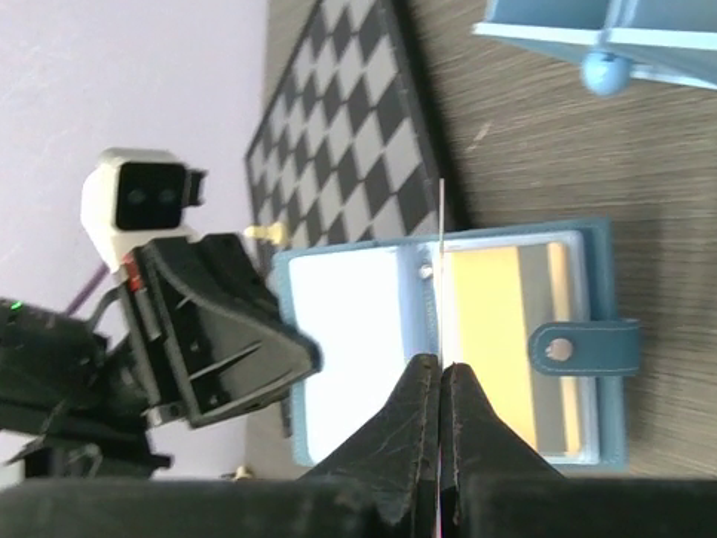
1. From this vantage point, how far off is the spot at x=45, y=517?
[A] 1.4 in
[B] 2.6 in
[A] 1.4 in
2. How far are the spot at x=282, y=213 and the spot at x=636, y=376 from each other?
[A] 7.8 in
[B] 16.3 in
[B] 16.3 in
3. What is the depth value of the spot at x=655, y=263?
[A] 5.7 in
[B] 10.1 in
[B] 10.1 in
